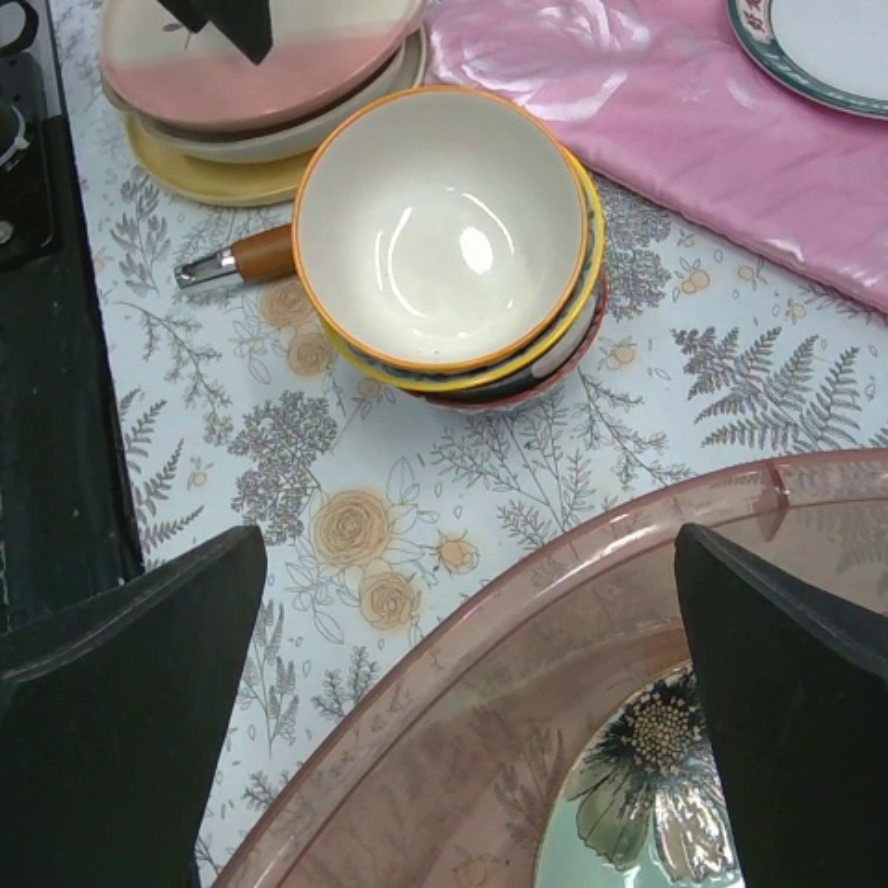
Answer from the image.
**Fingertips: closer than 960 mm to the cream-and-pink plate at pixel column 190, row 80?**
Yes

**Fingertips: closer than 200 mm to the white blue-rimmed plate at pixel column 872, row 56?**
No

